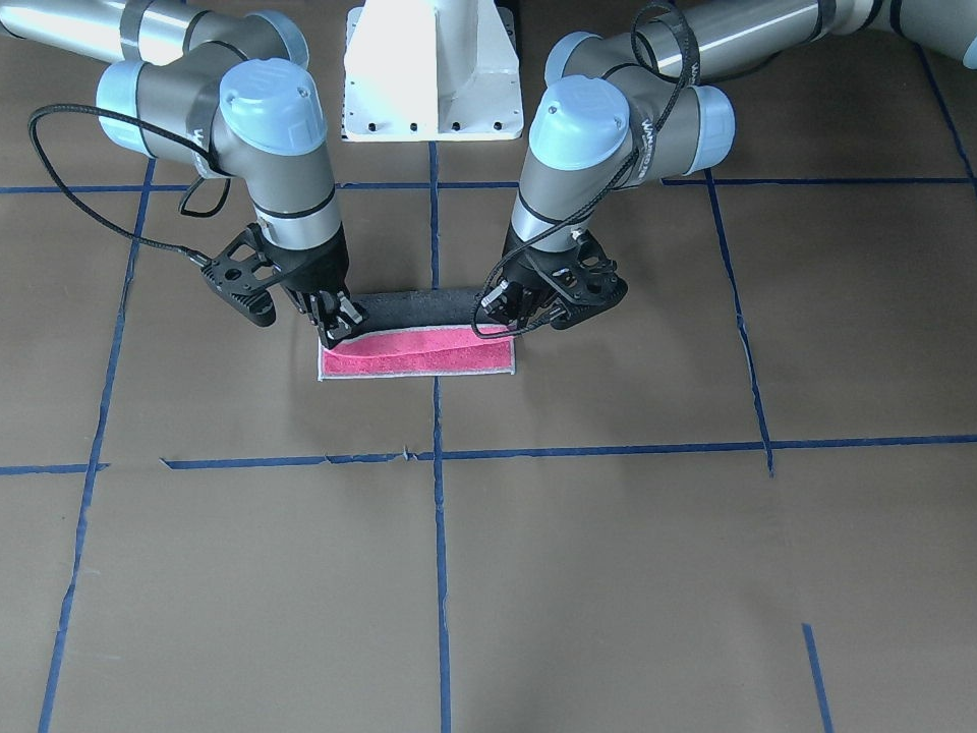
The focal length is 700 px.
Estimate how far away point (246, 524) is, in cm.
79.1
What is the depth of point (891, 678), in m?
0.754
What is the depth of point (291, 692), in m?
0.724
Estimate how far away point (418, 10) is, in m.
0.909
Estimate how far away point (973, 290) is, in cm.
96.5
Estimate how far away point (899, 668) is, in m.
0.756
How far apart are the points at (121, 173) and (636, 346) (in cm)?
74.4
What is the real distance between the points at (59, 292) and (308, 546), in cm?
47.1
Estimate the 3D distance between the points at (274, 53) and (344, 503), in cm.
47.6
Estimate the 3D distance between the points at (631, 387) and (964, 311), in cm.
48.0
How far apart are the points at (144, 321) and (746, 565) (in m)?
0.786
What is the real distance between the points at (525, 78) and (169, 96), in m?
0.631
